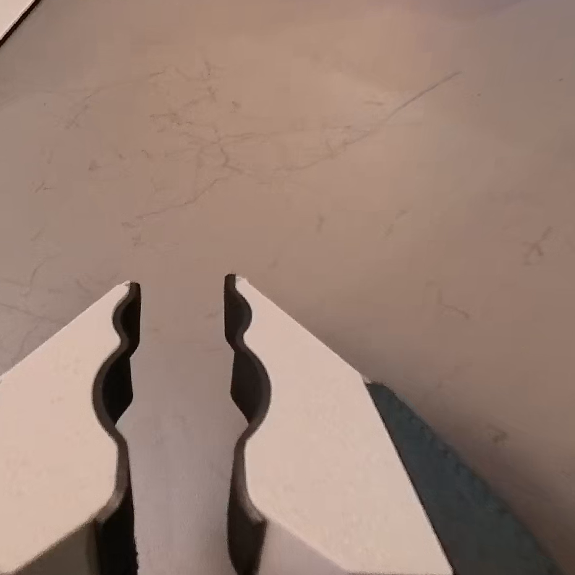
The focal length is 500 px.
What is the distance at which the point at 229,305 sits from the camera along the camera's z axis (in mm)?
124

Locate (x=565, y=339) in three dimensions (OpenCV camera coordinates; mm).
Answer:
(79, 18, 169)

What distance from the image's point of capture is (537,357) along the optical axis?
16.7 cm

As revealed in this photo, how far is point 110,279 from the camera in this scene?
8.18 inches

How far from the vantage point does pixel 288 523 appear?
0.219ft

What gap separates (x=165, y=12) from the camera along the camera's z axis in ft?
1.008

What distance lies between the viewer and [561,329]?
171mm

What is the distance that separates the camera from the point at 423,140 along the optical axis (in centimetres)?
22.0

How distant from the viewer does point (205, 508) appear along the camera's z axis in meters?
0.152

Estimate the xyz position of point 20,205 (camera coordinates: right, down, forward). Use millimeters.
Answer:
(-142, -42, 243)

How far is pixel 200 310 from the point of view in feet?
0.633
